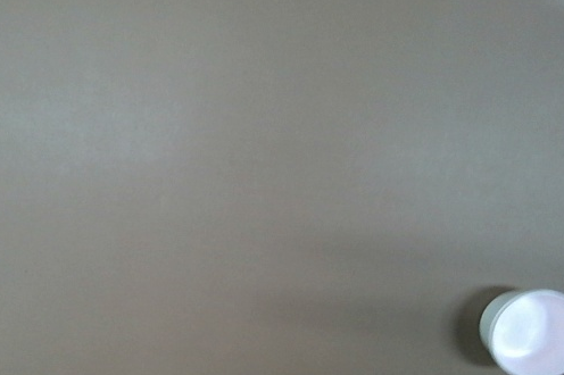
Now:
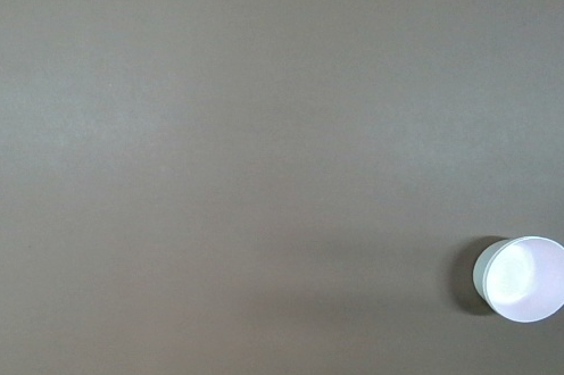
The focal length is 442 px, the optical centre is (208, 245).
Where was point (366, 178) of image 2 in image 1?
[372, 219]
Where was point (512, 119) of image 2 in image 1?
[528, 166]
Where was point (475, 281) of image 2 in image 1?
[482, 330]
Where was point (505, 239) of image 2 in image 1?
[516, 289]
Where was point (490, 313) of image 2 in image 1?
[493, 365]
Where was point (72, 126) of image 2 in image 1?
[75, 150]
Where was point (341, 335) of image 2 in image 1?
out of view
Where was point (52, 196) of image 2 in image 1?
[52, 218]
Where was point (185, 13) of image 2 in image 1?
[195, 42]
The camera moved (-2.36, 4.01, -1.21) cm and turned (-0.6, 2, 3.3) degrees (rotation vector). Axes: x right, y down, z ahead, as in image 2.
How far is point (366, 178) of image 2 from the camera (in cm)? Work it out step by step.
Match in image 1: (372, 219)
Lens distortion: small
Corrected for the turn = (372, 219) rotated by (0.6, -2, -3.3) degrees = (353, 206)
Parallax in y = 206 - 178 = 28 px
Pixels from centre = 206 - 245 = -39 px
Depth = (focal length × move down - pixels from centre × move ahead) / parallax = (442 × 4.01 - (-39) × (-1.21)) / 28 = (1772.42 - 47.19) / 28 = 1725.23 / 28 = 61.6 cm
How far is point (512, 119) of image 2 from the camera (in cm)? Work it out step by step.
Match in image 1: (528, 166)
Lens distortion: small
Corrected for the turn = (528, 166) rotated by (0.6, -2, -3.3) degrees = (501, 146)
Parallax in y = 146 - 119 = 27 px
Pixels from centre = 146 - 245 = -99 px
Depth = (focal length × move down - pixels from centre × move ahead) / parallax = (442 × 4.01 - (-99) × (-1.21)) / 27 = (1772.42 - 119.79) / 27 = 1652.63 / 27 = 61.2 cm
